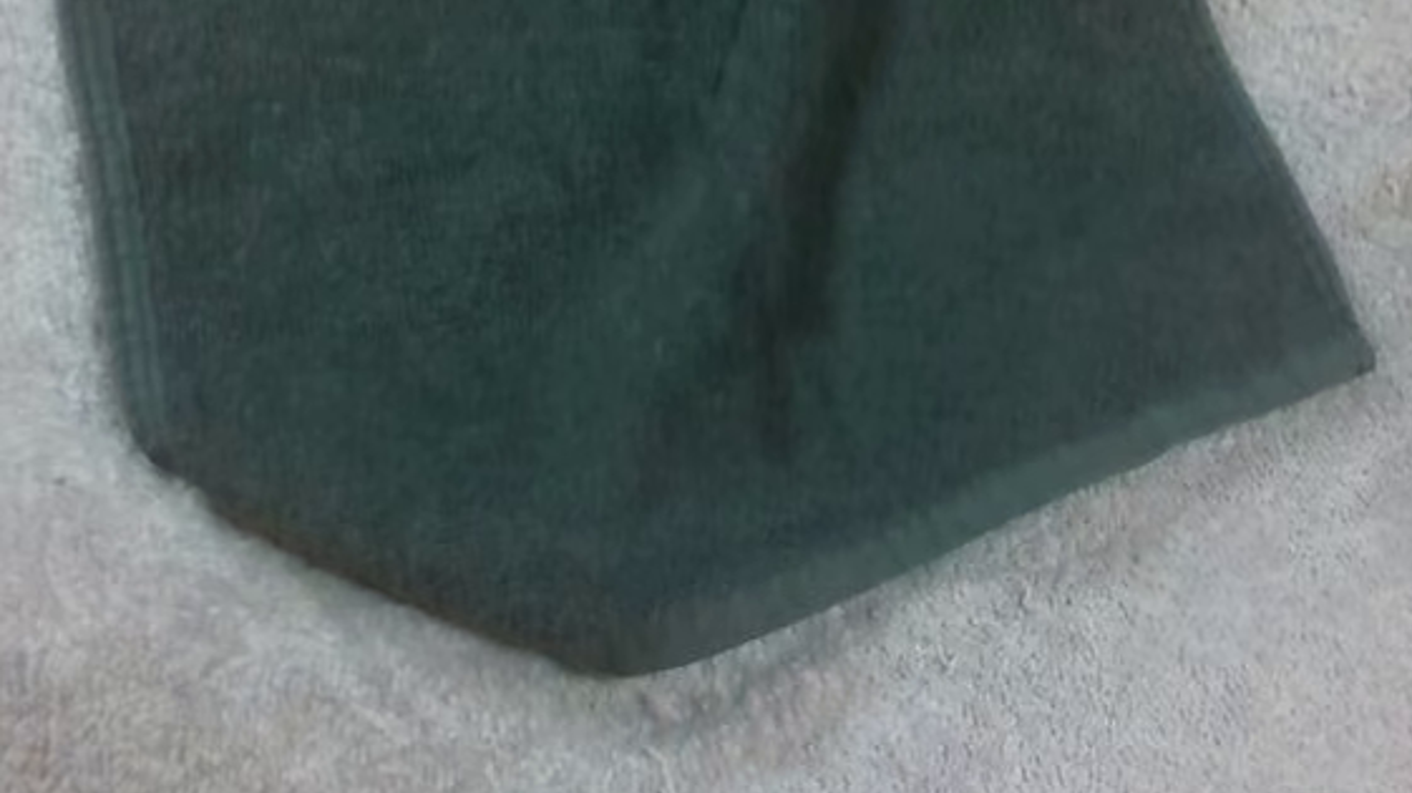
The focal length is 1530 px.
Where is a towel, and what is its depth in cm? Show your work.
Position in the image: (680, 177)
Opposite edges: (97, 224), (1215, 30)
Span in pixels = √((1215 - 97)² + (224 - 30)²) = 1135 px
Real span ≈ 24.5 cm
Depth = focal length · real span / span in pixels = 1530 · 24.5 / 1135 = 33.0 cm
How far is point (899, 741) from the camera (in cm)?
30.8
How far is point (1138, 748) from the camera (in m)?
0.32
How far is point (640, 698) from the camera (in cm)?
29.7
